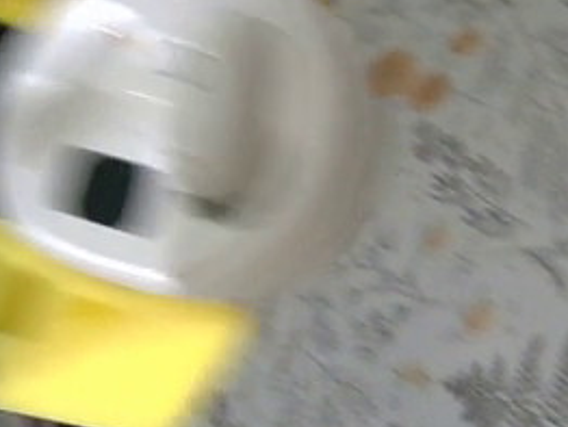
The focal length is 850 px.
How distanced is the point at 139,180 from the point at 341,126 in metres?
0.026

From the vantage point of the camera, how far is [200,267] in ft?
0.321

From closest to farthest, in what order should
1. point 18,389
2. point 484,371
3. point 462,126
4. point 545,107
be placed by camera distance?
1. point 18,389
2. point 484,371
3. point 545,107
4. point 462,126

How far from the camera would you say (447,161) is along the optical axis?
0.480 metres

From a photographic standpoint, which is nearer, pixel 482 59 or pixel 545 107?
pixel 545 107

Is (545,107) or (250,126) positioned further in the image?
(545,107)

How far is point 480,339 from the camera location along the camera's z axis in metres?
0.412

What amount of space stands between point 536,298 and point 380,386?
9.3 cm

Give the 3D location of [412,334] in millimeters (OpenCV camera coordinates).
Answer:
(68, 63, 438)

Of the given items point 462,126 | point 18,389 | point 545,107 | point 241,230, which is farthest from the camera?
point 462,126

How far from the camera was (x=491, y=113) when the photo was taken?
47.7 centimetres

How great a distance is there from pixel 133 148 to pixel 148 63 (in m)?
0.011

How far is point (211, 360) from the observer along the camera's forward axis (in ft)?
0.393

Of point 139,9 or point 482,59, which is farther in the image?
point 482,59

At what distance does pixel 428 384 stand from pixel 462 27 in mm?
232

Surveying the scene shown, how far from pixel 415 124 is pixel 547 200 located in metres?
0.112

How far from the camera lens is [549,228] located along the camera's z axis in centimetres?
41.7

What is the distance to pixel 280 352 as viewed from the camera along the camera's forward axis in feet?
1.609

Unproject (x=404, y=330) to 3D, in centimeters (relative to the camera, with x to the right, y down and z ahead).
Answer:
(6.4, 6.2, 44.4)

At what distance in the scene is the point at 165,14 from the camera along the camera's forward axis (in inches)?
4.23

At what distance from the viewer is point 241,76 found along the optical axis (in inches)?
3.78

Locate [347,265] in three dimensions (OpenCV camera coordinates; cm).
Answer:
(3.8, 3.0, 49.0)

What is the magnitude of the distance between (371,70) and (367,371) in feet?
0.695
